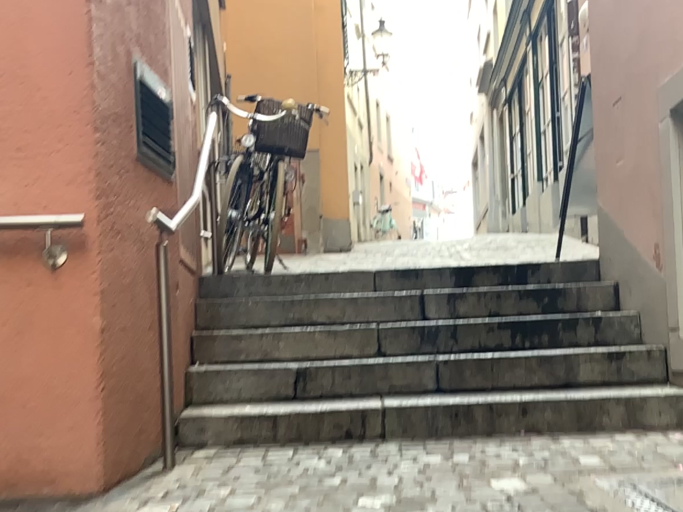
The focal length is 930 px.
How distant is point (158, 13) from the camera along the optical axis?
377cm

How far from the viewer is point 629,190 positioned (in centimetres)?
439

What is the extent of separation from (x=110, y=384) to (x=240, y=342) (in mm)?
1511

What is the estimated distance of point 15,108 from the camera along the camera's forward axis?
288 cm

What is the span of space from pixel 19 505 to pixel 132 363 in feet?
2.05

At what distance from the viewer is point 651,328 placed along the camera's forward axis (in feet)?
13.5

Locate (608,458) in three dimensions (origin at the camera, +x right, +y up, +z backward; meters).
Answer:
(0.89, -0.67, -3.03)

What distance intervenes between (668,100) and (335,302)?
1.90m

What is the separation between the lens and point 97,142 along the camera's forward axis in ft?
9.64

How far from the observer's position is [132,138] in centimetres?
331

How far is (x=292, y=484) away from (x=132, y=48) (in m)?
1.68

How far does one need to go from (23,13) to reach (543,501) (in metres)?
2.12

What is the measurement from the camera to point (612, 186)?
4.63 meters

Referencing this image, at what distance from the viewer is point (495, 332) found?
176 inches

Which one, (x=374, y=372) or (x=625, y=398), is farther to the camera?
(x=374, y=372)

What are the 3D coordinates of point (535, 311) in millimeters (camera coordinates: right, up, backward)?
(969, -279, -4609)

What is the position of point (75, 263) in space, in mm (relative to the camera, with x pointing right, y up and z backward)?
(-805, -26, -2833)

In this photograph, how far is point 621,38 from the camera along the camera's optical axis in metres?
4.52

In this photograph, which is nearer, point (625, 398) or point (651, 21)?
point (625, 398)

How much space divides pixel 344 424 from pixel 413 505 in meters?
1.24
